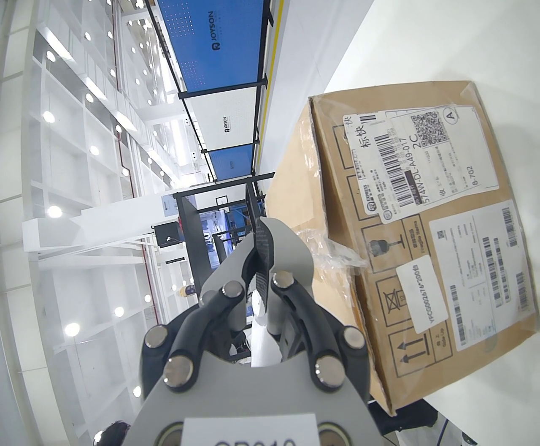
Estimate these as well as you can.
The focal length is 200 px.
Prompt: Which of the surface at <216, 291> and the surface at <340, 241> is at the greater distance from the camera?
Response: The surface at <340, 241>.

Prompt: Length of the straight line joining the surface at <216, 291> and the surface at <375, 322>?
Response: 0.125 metres.

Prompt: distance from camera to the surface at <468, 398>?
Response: 0.237 metres.

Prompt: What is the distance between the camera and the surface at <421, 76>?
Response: 0.211 metres.

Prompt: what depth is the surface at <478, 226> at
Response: 0.155 metres.

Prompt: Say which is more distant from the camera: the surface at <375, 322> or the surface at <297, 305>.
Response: The surface at <375, 322>.

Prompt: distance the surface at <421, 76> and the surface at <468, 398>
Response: 0.411 metres.

